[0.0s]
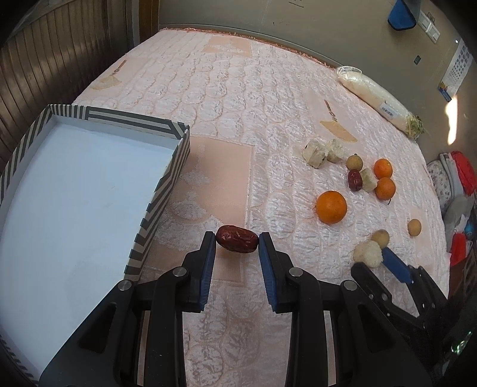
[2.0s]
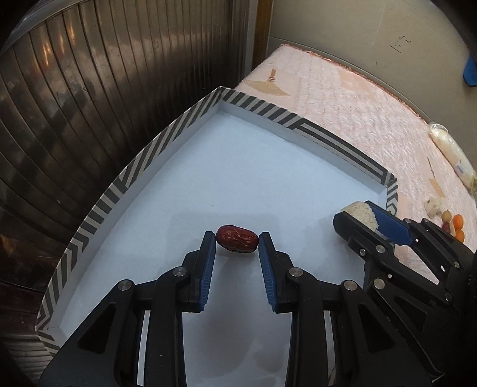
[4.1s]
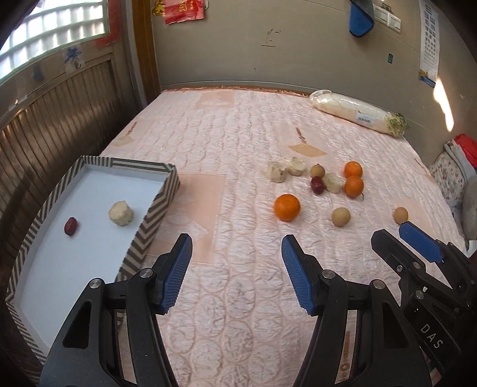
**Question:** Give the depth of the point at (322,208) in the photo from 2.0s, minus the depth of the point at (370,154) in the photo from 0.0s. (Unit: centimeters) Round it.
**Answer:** -9 cm

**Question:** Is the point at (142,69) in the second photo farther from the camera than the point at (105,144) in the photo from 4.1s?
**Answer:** no

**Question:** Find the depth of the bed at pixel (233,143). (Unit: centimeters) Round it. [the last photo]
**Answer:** 32 cm

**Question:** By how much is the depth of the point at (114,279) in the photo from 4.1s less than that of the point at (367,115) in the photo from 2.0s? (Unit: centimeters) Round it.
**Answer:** 9 cm

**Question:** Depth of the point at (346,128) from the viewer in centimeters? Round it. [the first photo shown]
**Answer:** 26 cm

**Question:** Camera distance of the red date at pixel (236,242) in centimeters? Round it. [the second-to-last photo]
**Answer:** 11 cm

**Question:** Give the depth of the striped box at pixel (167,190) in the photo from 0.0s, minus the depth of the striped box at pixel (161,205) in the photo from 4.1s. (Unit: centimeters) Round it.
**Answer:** -7 cm

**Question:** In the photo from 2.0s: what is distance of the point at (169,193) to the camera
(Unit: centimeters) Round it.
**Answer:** 16 cm

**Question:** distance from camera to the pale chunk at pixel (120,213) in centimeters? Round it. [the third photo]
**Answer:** 19 cm

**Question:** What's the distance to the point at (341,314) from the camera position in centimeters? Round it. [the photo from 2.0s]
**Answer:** 5 cm

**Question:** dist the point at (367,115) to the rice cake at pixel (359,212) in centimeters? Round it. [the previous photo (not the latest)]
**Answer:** 26 cm

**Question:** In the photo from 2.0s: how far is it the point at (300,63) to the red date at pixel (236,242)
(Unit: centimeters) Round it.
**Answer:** 43 cm

